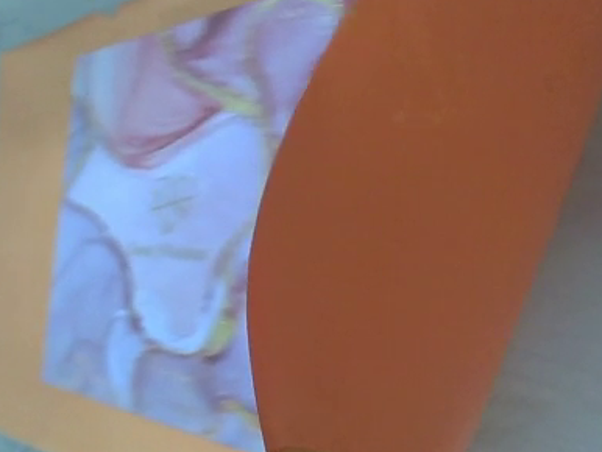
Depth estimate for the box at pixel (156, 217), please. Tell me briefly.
About 0.231 m from the camera.

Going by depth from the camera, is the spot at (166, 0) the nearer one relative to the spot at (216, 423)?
No

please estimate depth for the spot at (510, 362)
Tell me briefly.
Estimated at 0.210 m.

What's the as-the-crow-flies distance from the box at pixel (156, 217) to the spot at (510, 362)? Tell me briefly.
roughly 0.137 m

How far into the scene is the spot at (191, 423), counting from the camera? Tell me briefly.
About 0.203 m from the camera.

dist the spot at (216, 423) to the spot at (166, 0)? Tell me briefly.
The distance is about 0.260 m.

